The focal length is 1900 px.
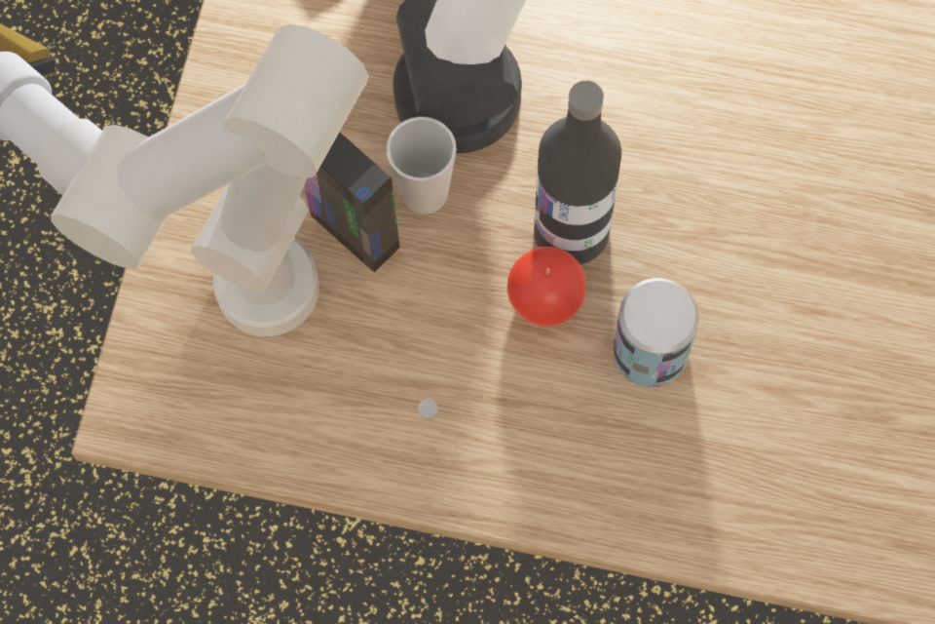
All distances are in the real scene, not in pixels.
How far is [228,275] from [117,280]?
105.6cm

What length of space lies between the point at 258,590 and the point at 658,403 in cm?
94.5

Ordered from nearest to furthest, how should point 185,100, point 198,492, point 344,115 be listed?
point 344,115
point 185,100
point 198,492

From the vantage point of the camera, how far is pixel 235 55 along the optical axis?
6.466 feet

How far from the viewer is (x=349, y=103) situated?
54.97 inches

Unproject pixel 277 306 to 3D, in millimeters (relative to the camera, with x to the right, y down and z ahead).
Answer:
(-184, -5, 1839)

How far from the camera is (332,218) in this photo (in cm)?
184.9

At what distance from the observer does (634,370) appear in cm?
180.9

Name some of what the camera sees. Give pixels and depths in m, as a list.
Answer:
- bottle [578,177]: 1.701 m
- coin [428,409]: 1.837 m

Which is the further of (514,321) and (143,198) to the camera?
(514,321)

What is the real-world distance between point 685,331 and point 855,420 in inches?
8.33

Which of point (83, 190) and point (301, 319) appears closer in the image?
point (83, 190)

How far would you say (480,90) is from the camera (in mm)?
1825

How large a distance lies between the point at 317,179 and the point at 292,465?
275 millimetres

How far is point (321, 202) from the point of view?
183.2 cm

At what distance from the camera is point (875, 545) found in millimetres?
1789

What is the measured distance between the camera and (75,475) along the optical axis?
2.66m

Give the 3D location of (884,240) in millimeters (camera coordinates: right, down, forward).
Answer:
(416, -71, 1893)
